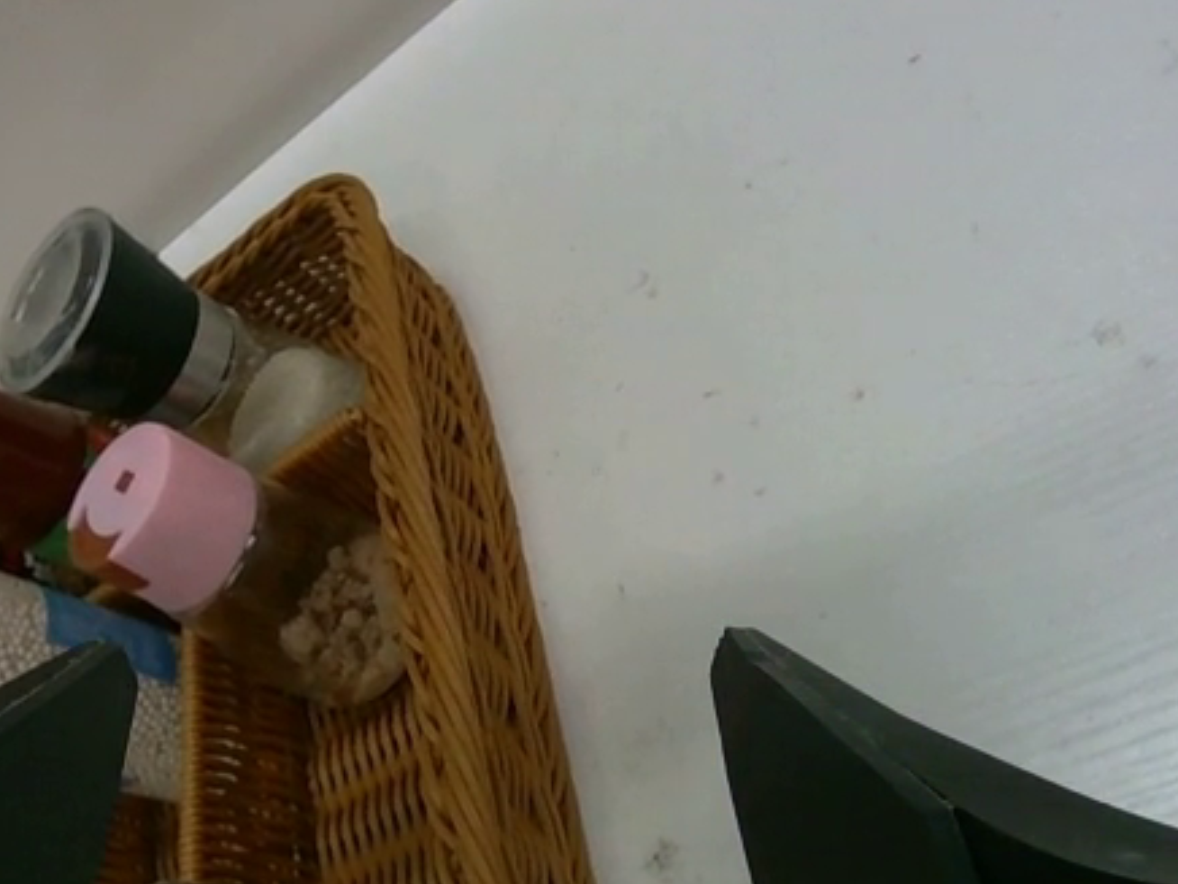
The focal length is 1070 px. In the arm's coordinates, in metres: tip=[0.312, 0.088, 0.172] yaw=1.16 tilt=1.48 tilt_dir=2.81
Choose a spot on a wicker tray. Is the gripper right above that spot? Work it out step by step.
Wicker tray: at (382, 828)
Spot straight below the gripper: (856, 871)
Error right in the picture ~ -0.141 m
Error up in the picture ~ 0.036 m
Picture right, in the arm's axes = (cos(yaw), sin(yaw)) = (cos(1.16), sin(1.16)) = (0.399, 0.917)
Picture up, in the arm's axes = (-sin(yaw), cos(yaw)) = (-0.917, 0.399)
Move = error right * picture right + error up * picture up = -0.141 * (0.399, 0.917) + 0.036 * (-0.917, 0.399) = (-0.089, -0.115) m
Target = tip + move = (0.312, 0.088) + (-0.089, -0.115) = (0.223, -0.027) m
Length of the move = sqrt((-0.089)**2 + (-0.115)**2) = 0.145 m
Lined up (within 0.02 m)? 0.145 >= 0.02, so no
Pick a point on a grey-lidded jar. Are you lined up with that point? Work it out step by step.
Grey-lidded jar: at (106, 333)
Spot straight below the gripper: (856, 871)
Error right in the picture ~ -0.136 m
Error up in the picture ~ 0.152 m
Picture right, in the arm's axes = (cos(yaw), sin(yaw)) = (cos(1.16), sin(1.16)) = (0.399, 0.917)
Picture up, in the arm's axes = (-sin(yaw), cos(yaw)) = (-0.917, 0.399)
Move = error right * picture right + error up * picture up = -0.136 * (0.399, 0.917) + 0.152 * (-0.917, 0.399) = (-0.194, -0.064) m
Target = tip + move = (0.312, 0.088) + (-0.194, -0.064) = (0.118, 0.024) m
Length of the move = sqrt((-0.194)**2 + (-0.064)**2) = 0.204 m
Lined up (within 0.02 m)? 0.204 >= 0.02, so no
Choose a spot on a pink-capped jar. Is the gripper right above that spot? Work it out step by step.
Pink-capped jar: at (274, 571)
Spot straight below the gripper: (856, 871)
Error right in the picture ~ -0.126 m
Error up in the picture ~ 0.094 m
Picture right, in the arm's axes = (cos(yaw), sin(yaw)) = (cos(1.16), sin(1.16)) = (0.399, 0.917)
Picture up, in the arm's axes = (-sin(yaw), cos(yaw)) = (-0.917, 0.399)
Move = error right * picture right + error up * picture up = -0.126 * (0.399, 0.917) + 0.094 * (-0.917, 0.399) = (-0.136, -0.078) m
Target = tip + move = (0.312, 0.088) + (-0.136, -0.078) = (0.176, 0.010) m
Length of the move = sqrt((-0.136)**2 + (-0.078)**2) = 0.157 m
Lined up (within 0.02 m)? 0.157 >= 0.02, so no
